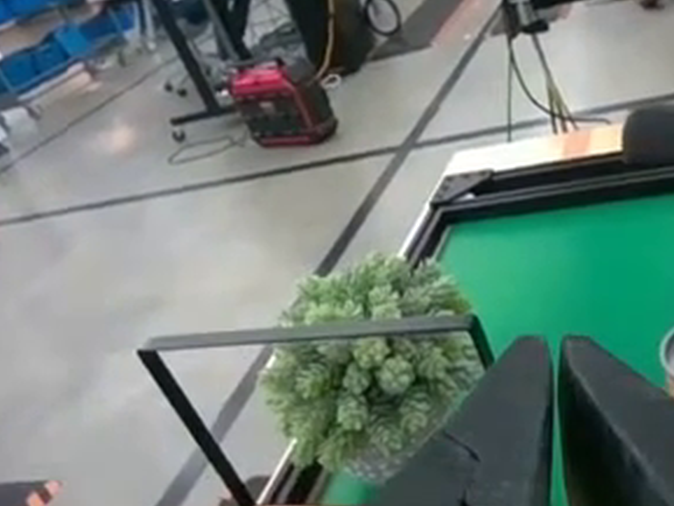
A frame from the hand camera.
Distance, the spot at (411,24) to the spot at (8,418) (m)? 3.60
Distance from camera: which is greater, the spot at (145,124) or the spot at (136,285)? spot at (145,124)
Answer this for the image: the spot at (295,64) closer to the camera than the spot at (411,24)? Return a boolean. true
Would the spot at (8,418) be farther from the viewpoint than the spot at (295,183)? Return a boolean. false
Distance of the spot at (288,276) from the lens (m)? 2.86
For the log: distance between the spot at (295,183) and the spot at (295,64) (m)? 0.79
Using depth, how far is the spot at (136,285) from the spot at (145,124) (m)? 2.41
